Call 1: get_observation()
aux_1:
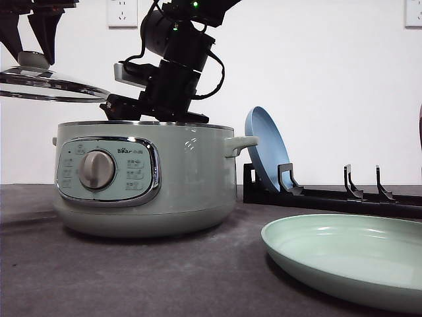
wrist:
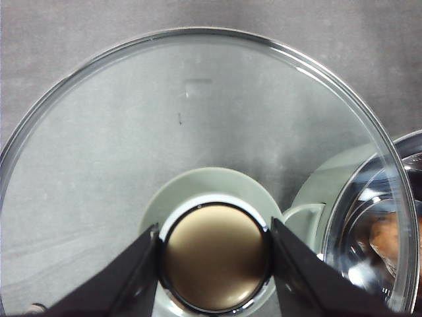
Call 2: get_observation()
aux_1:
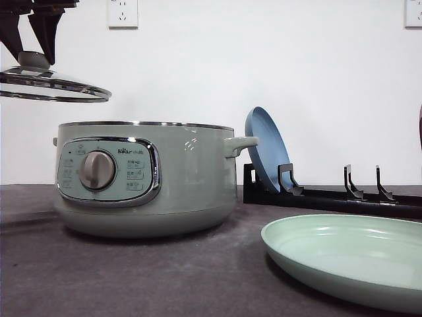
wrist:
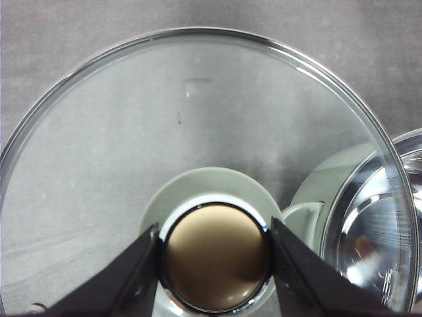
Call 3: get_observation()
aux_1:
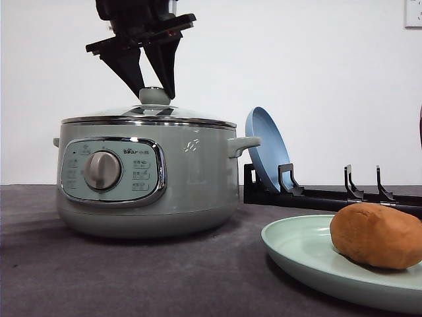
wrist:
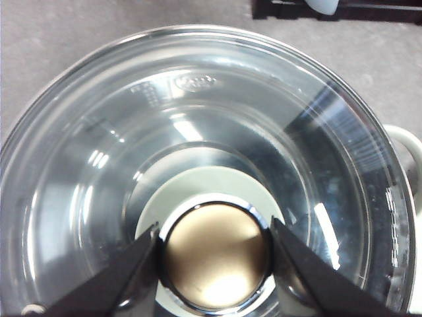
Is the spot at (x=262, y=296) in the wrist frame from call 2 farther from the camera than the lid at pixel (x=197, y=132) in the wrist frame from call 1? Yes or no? no
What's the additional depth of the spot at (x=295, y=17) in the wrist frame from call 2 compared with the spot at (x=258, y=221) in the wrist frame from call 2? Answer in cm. 32.3 centimetres
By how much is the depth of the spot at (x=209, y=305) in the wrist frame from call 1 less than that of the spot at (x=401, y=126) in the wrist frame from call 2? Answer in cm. 30.5 centimetres
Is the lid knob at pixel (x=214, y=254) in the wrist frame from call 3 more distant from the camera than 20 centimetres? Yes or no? no
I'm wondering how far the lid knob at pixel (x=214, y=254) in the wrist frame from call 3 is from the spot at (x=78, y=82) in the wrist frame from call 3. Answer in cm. 12.2 centimetres
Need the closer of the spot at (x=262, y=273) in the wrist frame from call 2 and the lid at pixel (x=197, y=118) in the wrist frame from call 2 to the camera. the spot at (x=262, y=273) in the wrist frame from call 2
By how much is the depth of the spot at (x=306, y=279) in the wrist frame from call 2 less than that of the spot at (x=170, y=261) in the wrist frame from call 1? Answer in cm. 2.2 centimetres
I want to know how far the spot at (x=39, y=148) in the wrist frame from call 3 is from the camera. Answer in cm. 17.4 centimetres
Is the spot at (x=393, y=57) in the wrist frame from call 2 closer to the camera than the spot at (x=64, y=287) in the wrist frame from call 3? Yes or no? no
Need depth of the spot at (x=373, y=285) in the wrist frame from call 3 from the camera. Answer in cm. 18.5 centimetres
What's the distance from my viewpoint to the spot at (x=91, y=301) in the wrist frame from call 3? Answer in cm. 7.5 centimetres
